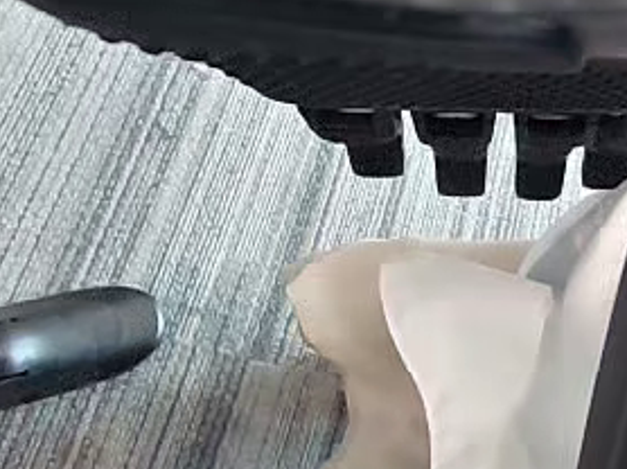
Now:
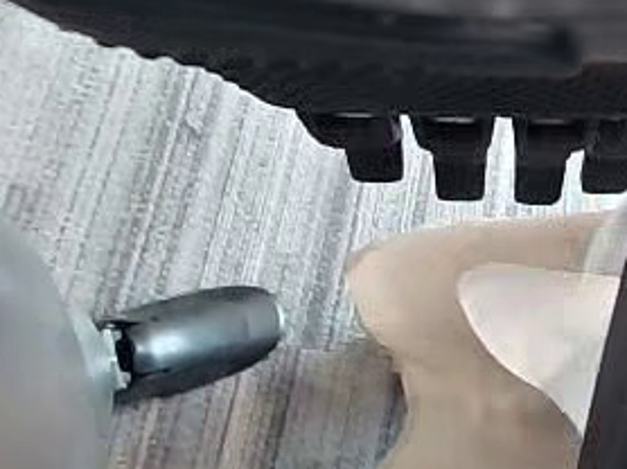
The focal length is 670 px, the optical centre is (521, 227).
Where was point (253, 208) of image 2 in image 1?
[217, 214]
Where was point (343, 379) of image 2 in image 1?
[290, 393]
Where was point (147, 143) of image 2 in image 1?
[117, 139]
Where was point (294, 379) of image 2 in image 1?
[238, 390]
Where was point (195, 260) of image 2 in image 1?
[151, 261]
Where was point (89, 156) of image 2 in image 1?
[55, 148]
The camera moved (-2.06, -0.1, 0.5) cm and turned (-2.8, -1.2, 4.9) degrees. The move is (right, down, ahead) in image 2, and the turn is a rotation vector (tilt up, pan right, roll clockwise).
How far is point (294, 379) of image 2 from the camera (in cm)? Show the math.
Same point in image 1: (238, 390)
Lens distortion: small
With the camera's turn undone = (238, 390) rotated by (2.8, 1.2, -4.9) degrees = (271, 377)
Shift in x = 271 - 294 = -23 px
Pixels from centre = 271 - 521 = -250 px
Depth = (focal length · move right - pixels from centre · move ahead) / shift = (670 · (-2.06) - (-250) · 0.5) / (-23) = (-1380.2 - (-125)) / (-23) = -1255.2 / (-23) = 54.6 cm
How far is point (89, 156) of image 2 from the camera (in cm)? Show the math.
Same point in image 1: (55, 148)
Lens distortion: small
With the camera's turn undone = (55, 148) rotated by (2.8, 1.2, -4.9) degrees = (67, 155)
Shift in x = 67 - 89 = -22 px
Pixels from centre = 67 - 521 = -454 px
Depth = (focal length · move right - pixels from centre · move ahead) / shift = (670 · (-2.06) - (-454) · 0.5) / (-22) = (-1380.2 - (-227)) / (-22) = -1153.2 / (-22) = 52.4 cm
